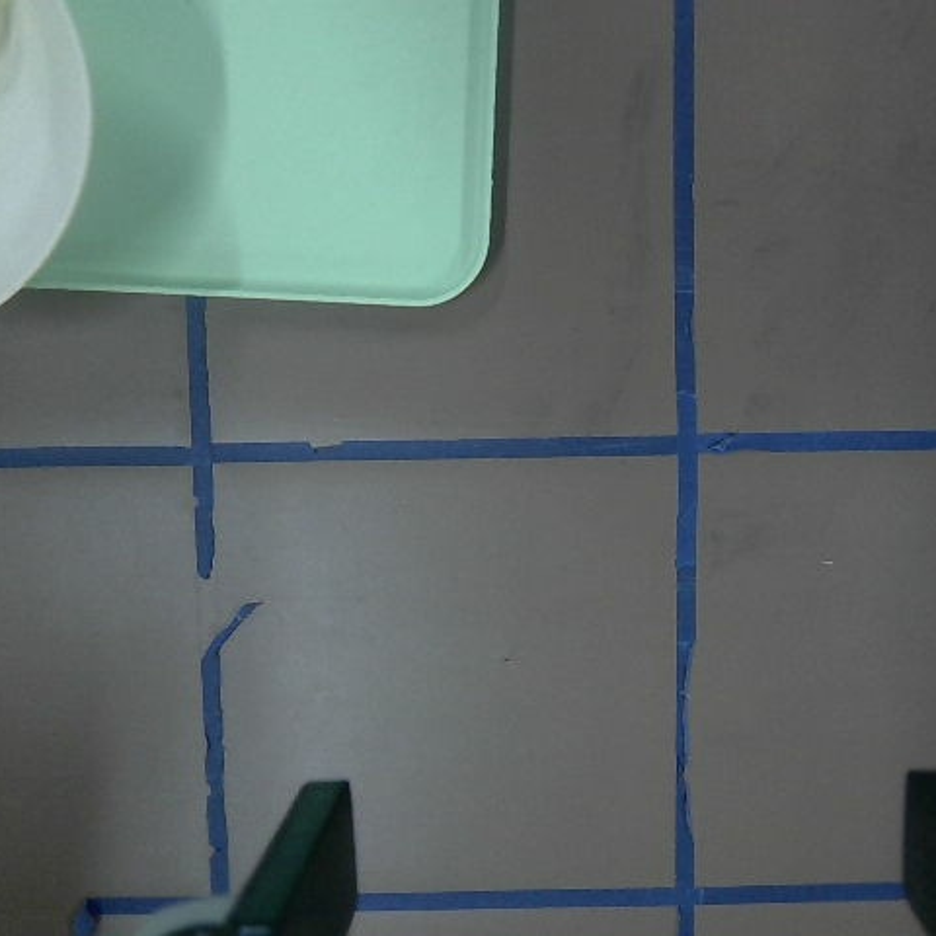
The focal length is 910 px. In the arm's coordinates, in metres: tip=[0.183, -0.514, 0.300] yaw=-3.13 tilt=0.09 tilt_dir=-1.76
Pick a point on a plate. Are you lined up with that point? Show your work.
Plate: pixel (16, 147)
Where the gripper would land: (575, 576)
Error right in the picture ≈ -0.267 m
Error up in the picture ≈ 0.218 m
Picture right, in the arm's axes = (cos(yaw), sin(yaw)) = (cos(-3.13), sin(-3.13)) = (-1.000, -0.012)
Picture up, in the arm's axes = (-sin(yaw), cos(yaw)) = (0.012, -1.000)
Move = error right × picture right + error up × picture up = -0.267 × (-1.000, -0.012) + 0.218 × (0.012, -1.000) = (0.270, -0.215) m
Target = tip + move = (0.183, -0.514) + (0.270, -0.215) = (0.453, -0.729) m
Distance to move = √(0.270² + (-0.215)²) = 0.345 m
Lined up (within 0.02 m)? 0.345 ≥ 0.02, so no
